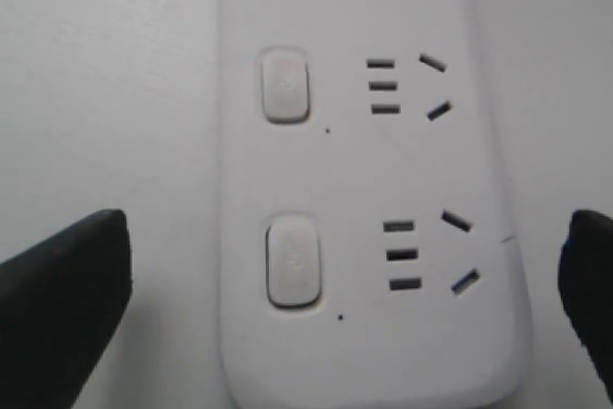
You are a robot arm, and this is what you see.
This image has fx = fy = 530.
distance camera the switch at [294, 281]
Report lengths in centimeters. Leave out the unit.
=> 11.5
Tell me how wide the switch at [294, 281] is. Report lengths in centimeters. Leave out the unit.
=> 1.1
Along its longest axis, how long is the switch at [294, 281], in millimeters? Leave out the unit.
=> 19
